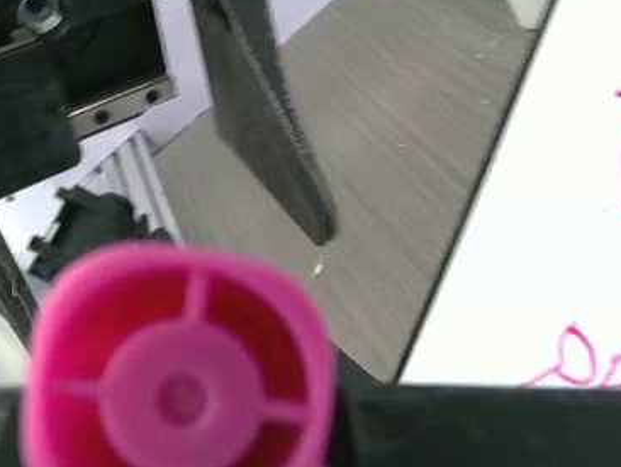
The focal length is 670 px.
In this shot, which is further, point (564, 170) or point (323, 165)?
point (323, 165)

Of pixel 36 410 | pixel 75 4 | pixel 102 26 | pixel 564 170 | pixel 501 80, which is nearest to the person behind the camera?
pixel 36 410

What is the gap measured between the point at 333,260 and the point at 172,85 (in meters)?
0.31

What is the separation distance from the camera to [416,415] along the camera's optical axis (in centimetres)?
3.5

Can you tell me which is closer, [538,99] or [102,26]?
[102,26]

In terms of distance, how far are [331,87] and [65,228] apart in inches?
11.89

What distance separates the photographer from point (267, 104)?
7.49 inches

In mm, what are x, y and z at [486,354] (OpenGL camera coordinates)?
(84, -58, -338)

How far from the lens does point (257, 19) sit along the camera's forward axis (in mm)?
189

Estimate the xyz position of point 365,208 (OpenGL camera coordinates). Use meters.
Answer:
(0.043, 0.021, -0.547)

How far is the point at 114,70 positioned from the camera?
225 millimetres

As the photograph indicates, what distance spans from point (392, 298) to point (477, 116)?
0.17 meters

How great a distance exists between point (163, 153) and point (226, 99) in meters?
0.58

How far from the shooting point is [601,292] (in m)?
0.29

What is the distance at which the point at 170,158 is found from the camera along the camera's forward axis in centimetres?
75.5

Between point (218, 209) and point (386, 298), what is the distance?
230 mm

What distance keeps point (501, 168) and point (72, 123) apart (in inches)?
8.27

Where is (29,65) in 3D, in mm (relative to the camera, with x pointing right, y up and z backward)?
(-86, 51, -192)

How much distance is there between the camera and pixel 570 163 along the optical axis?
0.991 ft

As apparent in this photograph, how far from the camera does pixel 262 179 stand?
0.22 m

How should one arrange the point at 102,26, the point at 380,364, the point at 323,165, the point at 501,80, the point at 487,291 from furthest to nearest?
the point at 323,165, the point at 501,80, the point at 380,364, the point at 487,291, the point at 102,26

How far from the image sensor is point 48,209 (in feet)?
1.63

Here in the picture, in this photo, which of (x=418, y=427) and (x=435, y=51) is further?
(x=435, y=51)
